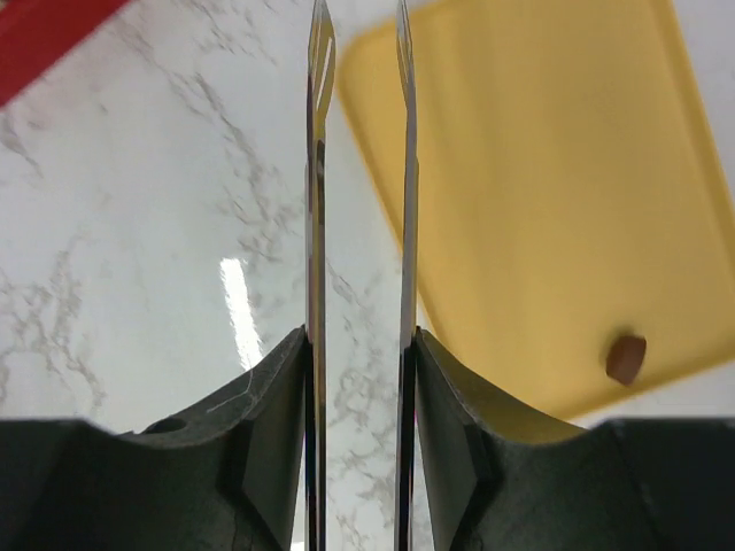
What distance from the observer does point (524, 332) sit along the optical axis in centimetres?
32.9

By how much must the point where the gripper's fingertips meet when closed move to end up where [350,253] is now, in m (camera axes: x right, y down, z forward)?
(-0.009, -0.038, 0.178)

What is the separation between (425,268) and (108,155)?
24.3cm

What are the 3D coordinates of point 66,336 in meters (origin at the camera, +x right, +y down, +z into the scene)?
(-0.230, 0.046, 0.342)

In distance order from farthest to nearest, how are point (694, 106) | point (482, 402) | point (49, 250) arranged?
1. point (49, 250)
2. point (694, 106)
3. point (482, 402)

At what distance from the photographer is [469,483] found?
0.07 meters

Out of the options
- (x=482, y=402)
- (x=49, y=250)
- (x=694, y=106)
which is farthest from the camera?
(x=49, y=250)

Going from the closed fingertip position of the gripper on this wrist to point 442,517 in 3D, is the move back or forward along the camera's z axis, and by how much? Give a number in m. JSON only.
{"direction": "back", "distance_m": 0.056}

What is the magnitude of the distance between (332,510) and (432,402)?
0.30 metres

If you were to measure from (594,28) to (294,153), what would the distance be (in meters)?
0.22

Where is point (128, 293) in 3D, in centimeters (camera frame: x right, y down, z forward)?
(-17.9, 1.3, 33.6)

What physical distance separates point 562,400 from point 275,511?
30.0cm

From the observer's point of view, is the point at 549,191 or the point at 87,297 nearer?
the point at 549,191

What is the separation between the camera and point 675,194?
31.2 cm

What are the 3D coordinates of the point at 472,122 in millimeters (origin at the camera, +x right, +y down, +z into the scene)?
(74, -107, 309)

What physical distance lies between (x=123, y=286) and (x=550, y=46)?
0.35 m

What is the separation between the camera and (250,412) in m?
0.08

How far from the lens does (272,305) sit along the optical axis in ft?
1.10

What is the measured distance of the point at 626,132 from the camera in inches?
12.09

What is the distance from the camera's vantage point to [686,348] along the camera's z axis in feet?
1.07

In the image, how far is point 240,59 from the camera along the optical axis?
1.016 feet

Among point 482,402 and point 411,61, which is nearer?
point 482,402

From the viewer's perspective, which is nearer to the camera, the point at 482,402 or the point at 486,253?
the point at 482,402

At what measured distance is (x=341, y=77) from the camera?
1.002 feet

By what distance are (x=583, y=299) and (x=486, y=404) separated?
27.5 cm

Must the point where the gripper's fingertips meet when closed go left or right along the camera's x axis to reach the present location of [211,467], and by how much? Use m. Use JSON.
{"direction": "left", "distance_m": 0.017}

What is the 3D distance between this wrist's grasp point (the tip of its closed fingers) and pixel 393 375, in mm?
199
